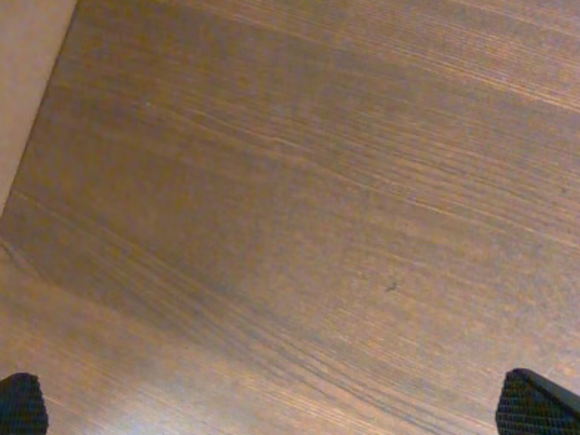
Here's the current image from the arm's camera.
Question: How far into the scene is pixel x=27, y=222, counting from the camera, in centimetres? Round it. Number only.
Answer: 44

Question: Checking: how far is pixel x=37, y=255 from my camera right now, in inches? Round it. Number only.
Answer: 17

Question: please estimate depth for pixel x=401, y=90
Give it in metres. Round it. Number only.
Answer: 0.40

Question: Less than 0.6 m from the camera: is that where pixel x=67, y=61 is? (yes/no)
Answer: yes

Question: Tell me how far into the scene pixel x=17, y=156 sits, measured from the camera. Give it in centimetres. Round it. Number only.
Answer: 44

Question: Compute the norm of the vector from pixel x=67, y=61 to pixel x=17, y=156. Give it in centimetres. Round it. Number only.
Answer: 10

